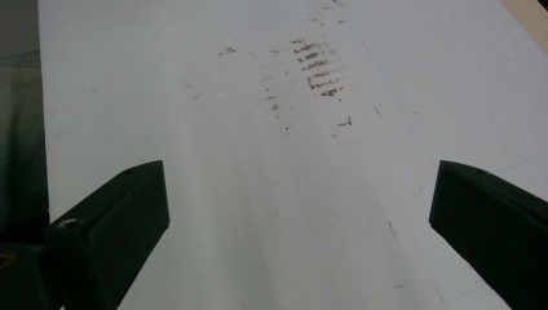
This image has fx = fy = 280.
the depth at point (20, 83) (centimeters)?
roughly 34.5 centimeters

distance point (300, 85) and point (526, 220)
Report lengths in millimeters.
roughly 214 millimeters

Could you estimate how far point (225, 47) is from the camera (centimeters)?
roughly 26.8 centimeters

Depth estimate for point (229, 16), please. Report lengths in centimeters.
roughly 28.4 centimeters

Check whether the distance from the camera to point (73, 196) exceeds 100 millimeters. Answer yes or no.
yes

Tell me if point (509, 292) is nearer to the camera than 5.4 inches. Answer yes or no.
yes

